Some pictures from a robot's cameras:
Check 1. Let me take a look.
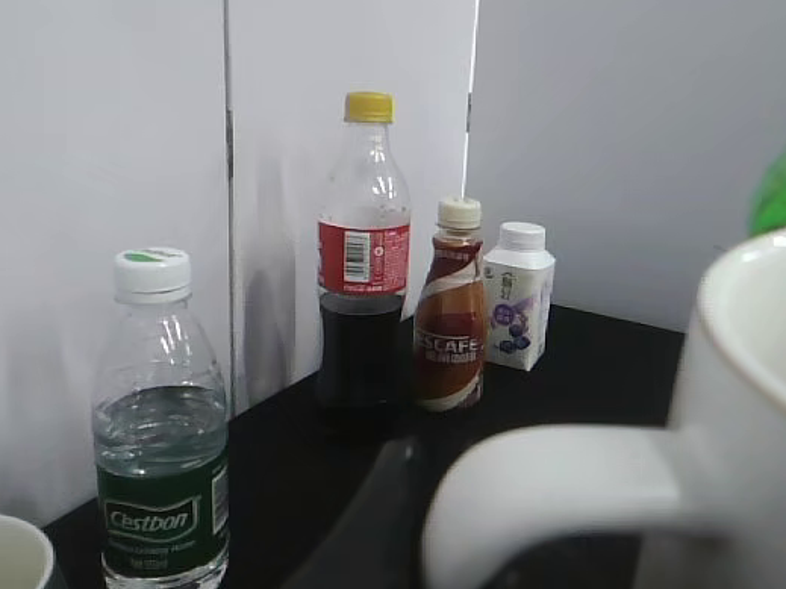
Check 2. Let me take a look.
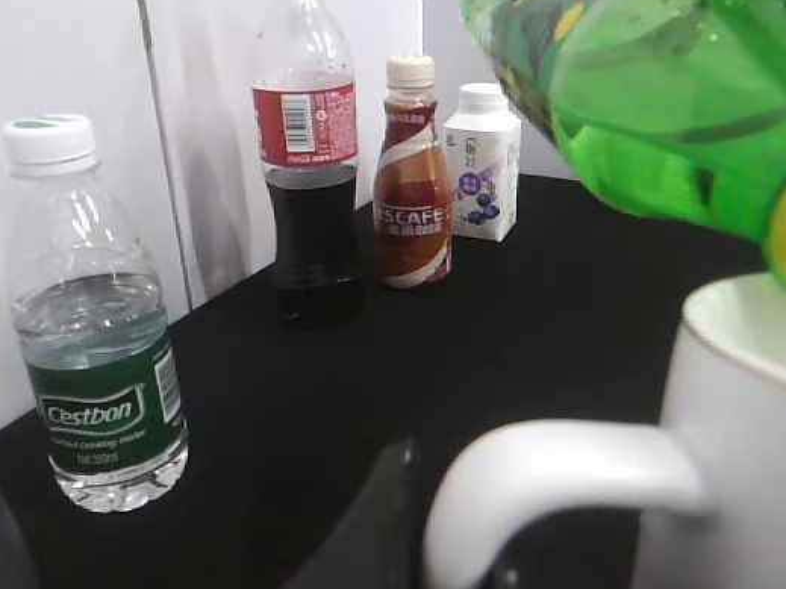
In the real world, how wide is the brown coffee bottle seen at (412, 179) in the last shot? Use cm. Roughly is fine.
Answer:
About 5 cm.
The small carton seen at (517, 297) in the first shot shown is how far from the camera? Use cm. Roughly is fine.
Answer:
About 66 cm.
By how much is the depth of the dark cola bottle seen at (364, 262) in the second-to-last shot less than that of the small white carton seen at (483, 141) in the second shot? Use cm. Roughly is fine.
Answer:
13 cm.
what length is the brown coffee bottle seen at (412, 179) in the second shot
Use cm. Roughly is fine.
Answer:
About 16 cm.
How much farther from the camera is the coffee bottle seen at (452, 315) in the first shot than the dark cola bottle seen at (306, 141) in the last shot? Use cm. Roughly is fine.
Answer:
11 cm.
